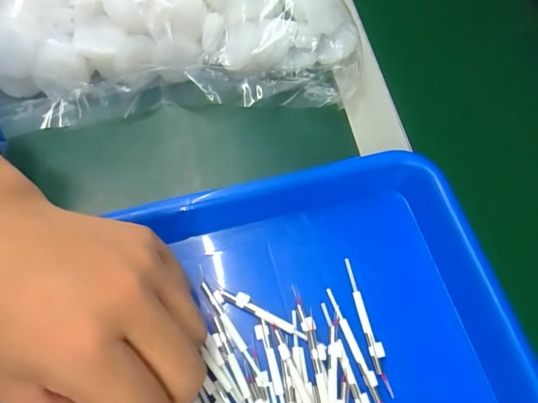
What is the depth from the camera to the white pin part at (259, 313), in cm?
22.7
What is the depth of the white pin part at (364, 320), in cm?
22.8
